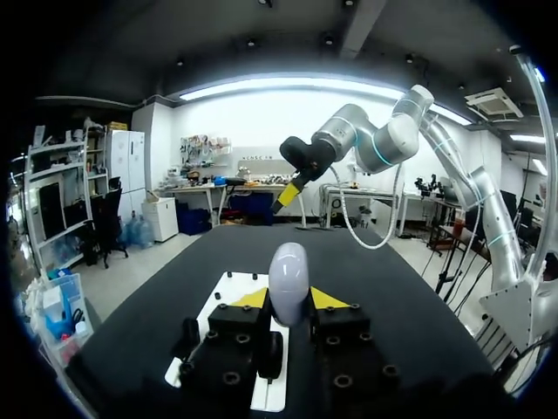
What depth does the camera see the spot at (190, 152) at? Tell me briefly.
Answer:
Estimated at 305cm.
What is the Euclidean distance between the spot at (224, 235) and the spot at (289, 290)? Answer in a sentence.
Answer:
The distance is about 63cm.
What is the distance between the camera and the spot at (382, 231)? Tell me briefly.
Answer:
Estimated at 294cm.
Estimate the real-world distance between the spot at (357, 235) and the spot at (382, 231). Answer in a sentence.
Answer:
I get 260cm.
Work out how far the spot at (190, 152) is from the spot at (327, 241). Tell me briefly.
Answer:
Just about 350cm.
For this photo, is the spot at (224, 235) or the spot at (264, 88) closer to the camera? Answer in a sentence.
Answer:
The nearer one is the spot at (224, 235).
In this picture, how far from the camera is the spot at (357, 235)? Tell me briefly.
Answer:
Roughly 70cm from the viewpoint.
